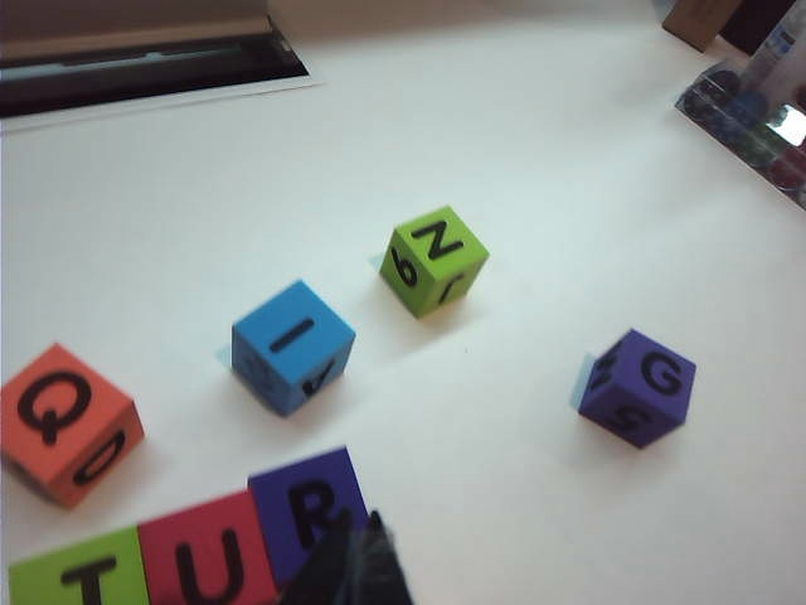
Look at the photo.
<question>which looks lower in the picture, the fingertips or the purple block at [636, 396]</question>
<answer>The fingertips</answer>
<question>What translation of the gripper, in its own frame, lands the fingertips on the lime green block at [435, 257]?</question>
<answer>Right: 2.1 cm, down: 7.9 cm and forward: 28.6 cm</answer>
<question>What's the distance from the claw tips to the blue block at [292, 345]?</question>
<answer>Approx. 23.5 cm</answer>
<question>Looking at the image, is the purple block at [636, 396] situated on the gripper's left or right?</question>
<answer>Right</answer>
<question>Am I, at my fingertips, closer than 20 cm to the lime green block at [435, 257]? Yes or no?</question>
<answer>No</answer>
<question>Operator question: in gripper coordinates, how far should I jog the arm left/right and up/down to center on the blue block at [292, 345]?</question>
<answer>Left: 6.1 cm and down: 9.8 cm</answer>
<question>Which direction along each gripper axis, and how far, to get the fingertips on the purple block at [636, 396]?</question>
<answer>Right: 14.9 cm, down: 15.0 cm and forward: 22.8 cm</answer>
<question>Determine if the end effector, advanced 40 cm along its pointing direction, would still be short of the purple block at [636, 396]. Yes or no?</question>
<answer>No</answer>
